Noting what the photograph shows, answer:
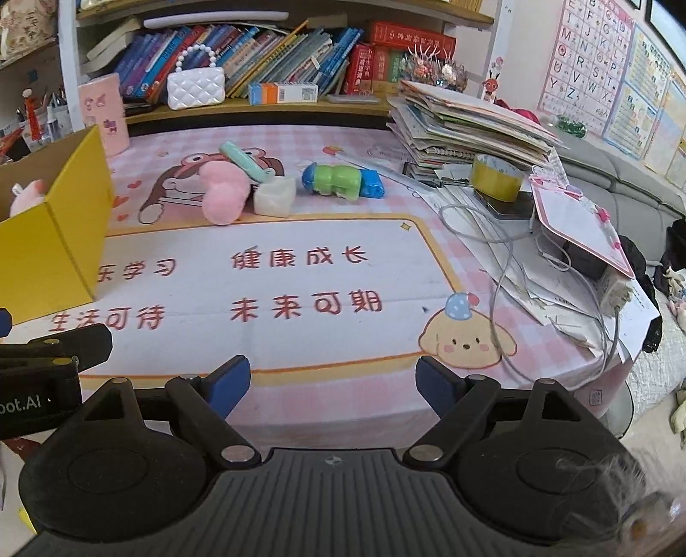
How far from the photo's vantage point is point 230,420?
0.209m

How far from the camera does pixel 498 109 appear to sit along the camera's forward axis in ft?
1.691

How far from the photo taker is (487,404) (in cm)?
7.3

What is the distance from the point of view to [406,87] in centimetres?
55.0

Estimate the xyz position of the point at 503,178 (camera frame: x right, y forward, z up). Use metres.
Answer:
(0.264, 0.422, 0.164)

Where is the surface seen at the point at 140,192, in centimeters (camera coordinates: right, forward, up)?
(-28.6, 40.3, 13.8)

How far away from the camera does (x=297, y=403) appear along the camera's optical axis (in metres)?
0.226

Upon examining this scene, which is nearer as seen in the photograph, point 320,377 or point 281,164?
point 320,377

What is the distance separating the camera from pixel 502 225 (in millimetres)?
411

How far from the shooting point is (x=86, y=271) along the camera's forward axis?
0.248 m

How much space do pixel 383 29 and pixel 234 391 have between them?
32.01 inches

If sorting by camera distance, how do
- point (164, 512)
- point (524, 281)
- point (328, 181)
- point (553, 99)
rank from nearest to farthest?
1. point (164, 512)
2. point (524, 281)
3. point (328, 181)
4. point (553, 99)

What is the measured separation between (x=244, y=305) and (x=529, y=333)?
292 mm

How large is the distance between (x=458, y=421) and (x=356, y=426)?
17.5 cm

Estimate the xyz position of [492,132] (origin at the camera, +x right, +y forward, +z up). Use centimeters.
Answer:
(27.9, 46.0, 26.5)

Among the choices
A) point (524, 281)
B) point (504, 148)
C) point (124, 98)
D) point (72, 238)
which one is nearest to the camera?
point (72, 238)

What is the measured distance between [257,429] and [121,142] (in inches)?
23.92

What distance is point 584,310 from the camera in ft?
1.023

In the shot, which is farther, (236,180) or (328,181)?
(328,181)

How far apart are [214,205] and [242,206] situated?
0.034 m

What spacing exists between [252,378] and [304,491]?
0.201 meters

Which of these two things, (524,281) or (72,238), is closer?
(72,238)

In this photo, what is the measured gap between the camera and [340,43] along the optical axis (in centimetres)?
58.3
